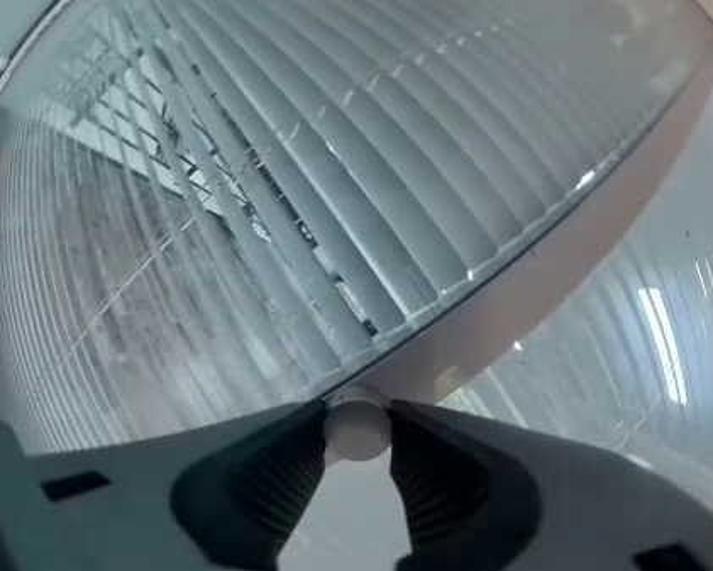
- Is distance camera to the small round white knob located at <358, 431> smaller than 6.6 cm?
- no
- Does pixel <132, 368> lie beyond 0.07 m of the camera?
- yes
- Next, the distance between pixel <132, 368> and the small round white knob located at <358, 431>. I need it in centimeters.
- 19.4 cm
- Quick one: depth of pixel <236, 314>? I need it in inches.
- 6.3 in
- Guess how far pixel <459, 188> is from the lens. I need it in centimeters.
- 15.1 cm
